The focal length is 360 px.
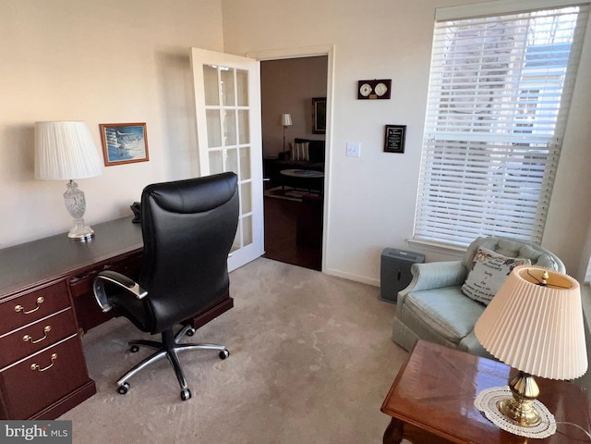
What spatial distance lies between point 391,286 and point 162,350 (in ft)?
5.78

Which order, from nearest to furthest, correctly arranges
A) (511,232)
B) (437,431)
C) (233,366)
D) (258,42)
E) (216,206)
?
(437,431)
(216,206)
(233,366)
(511,232)
(258,42)

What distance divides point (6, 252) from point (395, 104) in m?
2.75

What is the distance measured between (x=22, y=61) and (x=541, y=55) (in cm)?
316

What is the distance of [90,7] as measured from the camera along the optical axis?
7.73 ft

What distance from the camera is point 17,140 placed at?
2.11m

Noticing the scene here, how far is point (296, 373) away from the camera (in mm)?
2133

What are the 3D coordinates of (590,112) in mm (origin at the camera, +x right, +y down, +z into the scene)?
(1796, -666, 2174)

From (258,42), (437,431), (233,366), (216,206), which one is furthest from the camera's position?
(258,42)

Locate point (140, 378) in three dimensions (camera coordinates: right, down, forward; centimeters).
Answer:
(-90, 91, 208)

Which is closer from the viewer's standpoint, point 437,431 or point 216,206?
point 437,431

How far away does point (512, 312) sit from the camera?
953 mm

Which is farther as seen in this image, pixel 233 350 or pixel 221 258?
pixel 233 350

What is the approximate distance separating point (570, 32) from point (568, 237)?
1280mm

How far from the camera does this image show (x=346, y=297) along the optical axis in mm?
3035

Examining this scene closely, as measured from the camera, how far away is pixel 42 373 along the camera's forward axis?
1.73 m

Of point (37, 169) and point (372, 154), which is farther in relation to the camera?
point (372, 154)

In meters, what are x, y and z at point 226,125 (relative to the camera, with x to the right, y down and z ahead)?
(-0.62, -0.87, 3.23)

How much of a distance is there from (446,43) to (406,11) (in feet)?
1.22

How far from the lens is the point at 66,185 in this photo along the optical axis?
239cm

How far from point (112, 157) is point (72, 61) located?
66cm

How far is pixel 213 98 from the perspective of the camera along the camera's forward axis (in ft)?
10.2

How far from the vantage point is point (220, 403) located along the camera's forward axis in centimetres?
191
